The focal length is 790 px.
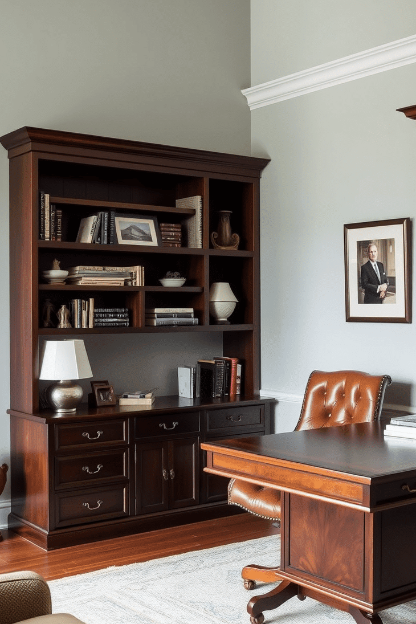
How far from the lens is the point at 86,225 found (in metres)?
4.98

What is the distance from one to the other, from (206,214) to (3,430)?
1.95 metres

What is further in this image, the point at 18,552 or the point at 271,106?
the point at 271,106

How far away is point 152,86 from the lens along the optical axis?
218 inches

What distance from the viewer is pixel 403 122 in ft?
15.8

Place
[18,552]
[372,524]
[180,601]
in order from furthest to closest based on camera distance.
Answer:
[18,552] > [180,601] > [372,524]

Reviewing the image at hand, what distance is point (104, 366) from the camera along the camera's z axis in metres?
5.27

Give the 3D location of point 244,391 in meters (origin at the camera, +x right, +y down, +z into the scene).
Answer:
(0.26, 0.58, 5.72)

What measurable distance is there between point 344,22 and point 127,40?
4.78 feet

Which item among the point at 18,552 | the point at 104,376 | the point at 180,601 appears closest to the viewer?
the point at 180,601

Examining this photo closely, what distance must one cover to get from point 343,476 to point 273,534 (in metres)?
1.98

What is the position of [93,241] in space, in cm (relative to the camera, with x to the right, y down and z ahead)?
(-71, -44, 493)

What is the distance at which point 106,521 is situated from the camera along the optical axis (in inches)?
184

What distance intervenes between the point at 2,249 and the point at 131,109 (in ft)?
4.47

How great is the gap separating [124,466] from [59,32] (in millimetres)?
2792

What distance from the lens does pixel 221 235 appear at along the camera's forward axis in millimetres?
5616

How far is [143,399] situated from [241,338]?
108 centimetres

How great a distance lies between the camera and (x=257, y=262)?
5.74 metres

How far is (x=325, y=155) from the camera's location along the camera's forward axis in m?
5.34

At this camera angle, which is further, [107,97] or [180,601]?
[107,97]

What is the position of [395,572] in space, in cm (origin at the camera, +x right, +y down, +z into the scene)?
(75, 105, 314)

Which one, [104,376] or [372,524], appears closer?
[372,524]

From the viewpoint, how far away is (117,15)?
5.36 metres
